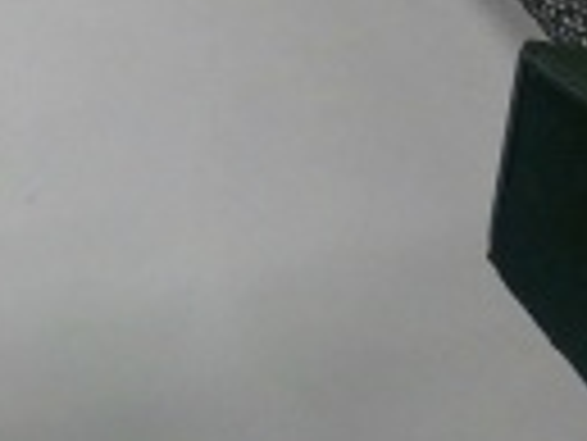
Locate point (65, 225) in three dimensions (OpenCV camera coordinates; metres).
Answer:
(-0.042, 0.001, 0.178)

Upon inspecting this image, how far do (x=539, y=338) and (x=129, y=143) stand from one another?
8.3 centimetres

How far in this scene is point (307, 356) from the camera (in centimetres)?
17.1

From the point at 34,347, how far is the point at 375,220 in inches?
2.69

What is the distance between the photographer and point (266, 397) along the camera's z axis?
6.51 inches

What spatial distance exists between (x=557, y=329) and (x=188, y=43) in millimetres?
125

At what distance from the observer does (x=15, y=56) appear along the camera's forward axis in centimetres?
20.1

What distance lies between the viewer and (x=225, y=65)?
8.27 inches

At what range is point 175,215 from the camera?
18.4 cm

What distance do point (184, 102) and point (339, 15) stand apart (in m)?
0.047

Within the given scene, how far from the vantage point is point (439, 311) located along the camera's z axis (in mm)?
182

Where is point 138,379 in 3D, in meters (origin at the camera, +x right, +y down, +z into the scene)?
(-0.026, 0.026, 0.163)

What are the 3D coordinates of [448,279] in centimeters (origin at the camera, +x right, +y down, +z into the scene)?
(2.7, 1.0, 18.7)

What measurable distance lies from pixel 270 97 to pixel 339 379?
0.065m

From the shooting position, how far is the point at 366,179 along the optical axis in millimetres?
198

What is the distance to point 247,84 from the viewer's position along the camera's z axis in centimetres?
20.8

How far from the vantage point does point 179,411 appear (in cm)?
16.1
